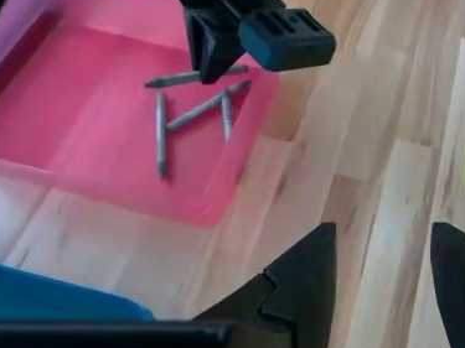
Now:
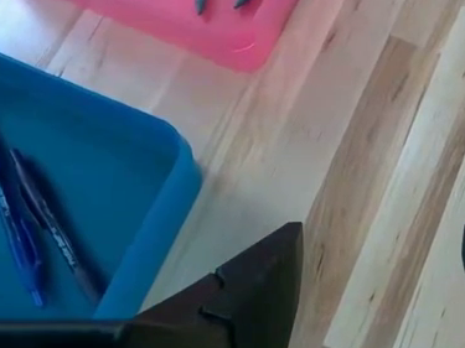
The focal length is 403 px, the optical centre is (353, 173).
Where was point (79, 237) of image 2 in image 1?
out of view
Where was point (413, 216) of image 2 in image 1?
[380, 344]
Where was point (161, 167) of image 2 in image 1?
hidden
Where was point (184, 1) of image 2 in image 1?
[145, 170]
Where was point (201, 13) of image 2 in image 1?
[163, 178]
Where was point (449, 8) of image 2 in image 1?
[384, 142]
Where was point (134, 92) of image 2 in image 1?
[99, 260]
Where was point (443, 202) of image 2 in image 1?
[406, 325]
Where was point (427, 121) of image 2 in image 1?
[380, 248]
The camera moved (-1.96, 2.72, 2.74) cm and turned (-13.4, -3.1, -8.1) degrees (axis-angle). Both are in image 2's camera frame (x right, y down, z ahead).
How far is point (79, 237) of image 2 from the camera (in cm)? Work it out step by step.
In image 1: out of view, so can't triangulate
Estimated depth ~ 27.3 cm
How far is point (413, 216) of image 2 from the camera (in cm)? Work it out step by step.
In image 1: (380, 344)
Lens distortion: small
With the camera's turn undone = (380, 344) rotated by (13.4, 3.1, 8.1) degrees = (383, 245)
Shift in x = 383 - 413 = -30 px
Pixels from centre = 383 - 353 = 30 px
Depth = (focal length * move right - pixels from centre * move ahead) / shift = (403 * (-1.96) - 30 * 2.74) / (-30) = (-789.88 - 82.2) / (-30) = -872.08 / (-30) = 29.1 cm
